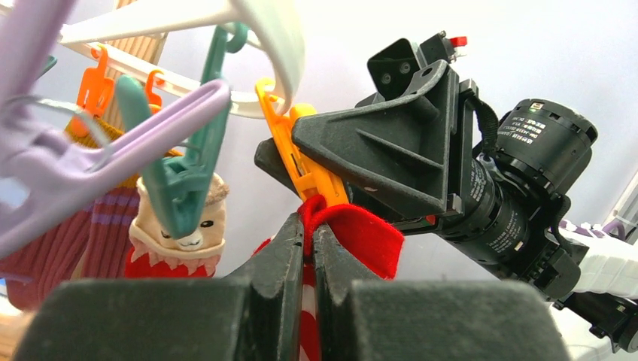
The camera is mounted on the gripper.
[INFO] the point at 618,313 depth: 378 mm
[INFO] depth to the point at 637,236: 579 mm
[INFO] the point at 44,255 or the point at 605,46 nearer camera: the point at 44,255
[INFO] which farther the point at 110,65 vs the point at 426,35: the point at 426,35
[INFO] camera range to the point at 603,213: 621 mm
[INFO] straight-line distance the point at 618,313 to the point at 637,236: 307 mm
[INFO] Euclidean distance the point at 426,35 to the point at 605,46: 325 mm
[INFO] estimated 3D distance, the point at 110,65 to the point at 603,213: 824 mm
